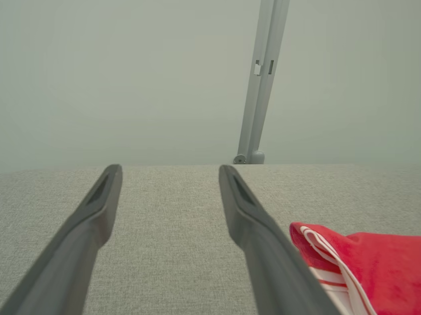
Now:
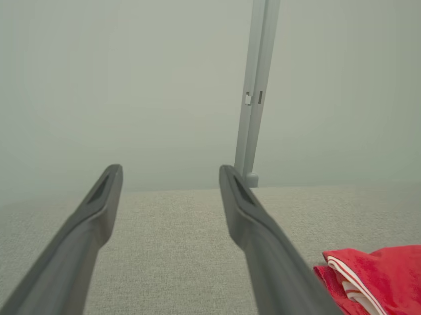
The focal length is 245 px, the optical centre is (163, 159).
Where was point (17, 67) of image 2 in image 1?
[3, 29]
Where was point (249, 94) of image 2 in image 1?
[258, 63]
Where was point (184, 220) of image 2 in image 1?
[180, 196]
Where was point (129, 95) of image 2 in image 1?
[126, 62]
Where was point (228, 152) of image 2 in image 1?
[233, 127]
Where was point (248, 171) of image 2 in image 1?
[254, 147]
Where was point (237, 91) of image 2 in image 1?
[245, 59]
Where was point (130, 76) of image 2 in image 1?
[127, 39]
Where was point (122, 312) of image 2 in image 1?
[101, 299]
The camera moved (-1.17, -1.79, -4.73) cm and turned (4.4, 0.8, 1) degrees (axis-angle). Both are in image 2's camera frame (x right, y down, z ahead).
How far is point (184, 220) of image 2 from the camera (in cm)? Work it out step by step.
Same point in image 1: (180, 196)
Lens distortion: small
Corrected for the turn = (180, 196) rotated by (-4.4, -0.8, -1) degrees = (178, 215)
Disparity in x = 178 - 184 = -6 px, too small to triangulate
Depth ≈ 36.6 cm
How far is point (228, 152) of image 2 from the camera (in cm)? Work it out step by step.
Same point in image 1: (233, 127)
Lens distortion: small
Corrected for the turn = (233, 127) rotated by (-4.4, -0.8, -1) degrees = (228, 145)
Disparity in y = 145 - 152 = -7 px, too small to triangulate
Depth ≈ 74.0 cm
